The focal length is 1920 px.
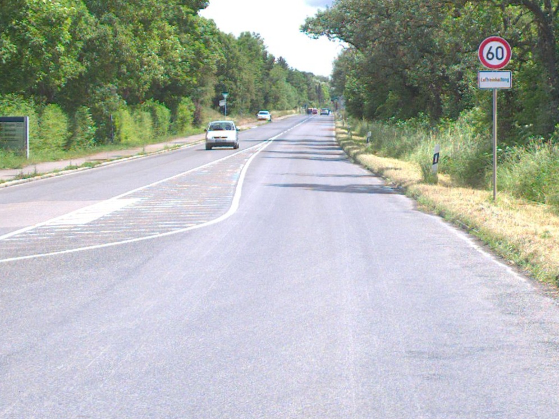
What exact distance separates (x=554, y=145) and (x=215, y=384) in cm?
3373

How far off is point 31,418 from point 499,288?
875cm

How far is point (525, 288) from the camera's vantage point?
714 inches

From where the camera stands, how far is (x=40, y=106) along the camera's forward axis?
7608 centimetres

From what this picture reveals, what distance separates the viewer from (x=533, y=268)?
20558mm

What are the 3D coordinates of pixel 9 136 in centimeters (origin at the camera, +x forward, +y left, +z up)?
(6885, 958, 259)

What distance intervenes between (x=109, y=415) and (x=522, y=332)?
4.90 meters

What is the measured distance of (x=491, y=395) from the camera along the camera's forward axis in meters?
11.0

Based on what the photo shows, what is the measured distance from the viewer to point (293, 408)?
1040cm

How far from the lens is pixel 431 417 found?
1015 cm

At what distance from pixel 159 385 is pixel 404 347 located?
8.17ft

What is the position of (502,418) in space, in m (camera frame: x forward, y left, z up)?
(10.21, -1.18, -1.10)

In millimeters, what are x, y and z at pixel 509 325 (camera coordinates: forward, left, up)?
(14790, -1776, -892)

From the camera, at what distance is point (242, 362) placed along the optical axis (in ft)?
40.6

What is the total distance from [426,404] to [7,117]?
2226 inches

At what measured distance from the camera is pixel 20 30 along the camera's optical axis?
57.8 metres

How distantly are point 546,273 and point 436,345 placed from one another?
6281 mm

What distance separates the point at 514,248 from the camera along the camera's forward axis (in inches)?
904
